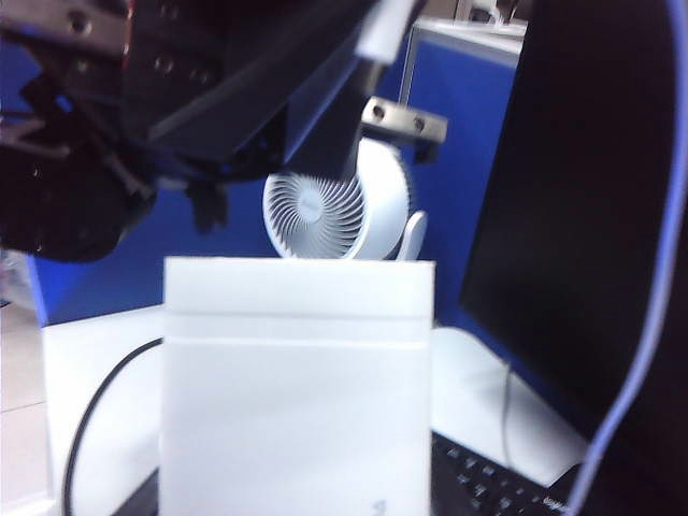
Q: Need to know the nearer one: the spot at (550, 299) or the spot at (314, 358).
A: the spot at (314, 358)
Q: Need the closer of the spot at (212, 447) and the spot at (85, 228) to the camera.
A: the spot at (212, 447)
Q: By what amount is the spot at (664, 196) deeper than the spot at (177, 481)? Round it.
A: 11 inches
